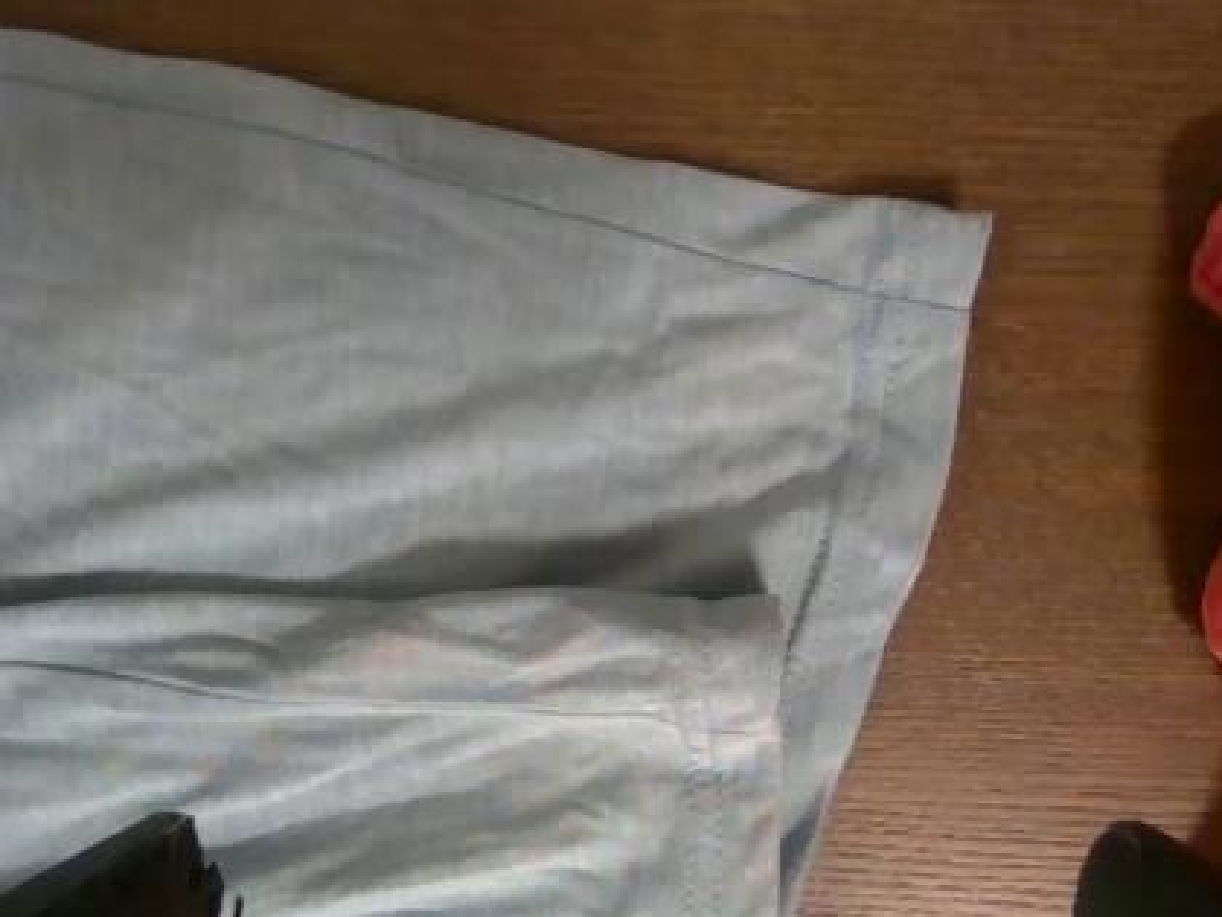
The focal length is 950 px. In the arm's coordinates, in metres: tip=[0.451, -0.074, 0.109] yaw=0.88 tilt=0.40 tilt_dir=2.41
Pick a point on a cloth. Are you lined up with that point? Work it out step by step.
Cloth: pixel (338, 441)
Where the gripper would land: (638, 670)
Offset right in the image ≈ -0.066 m
Offset up in the image ≈ 0.050 m
Image right, in the arm's axes = (cos(yaw), sin(yaw)) = (cos(0.88), sin(0.88)) = (0.637, 0.771)
Image up, in the arm's axes = (-sin(yaw), cos(yaw)) = (-0.771, 0.637)
Move = offset right × image right + offset up × image up = -0.066 × (0.637, 0.771) + 0.050 × (-0.771, 0.637) = (-0.081, -0.019) m
Target = tip + move = (0.451, -0.074) + (-0.081, -0.019) = (0.370, -0.093) m
Distance to move = √((-0.081)² + (-0.019)²) = 0.083 m
Lined up (within 0.02 m)? 0.083 ≥ 0.02, so no
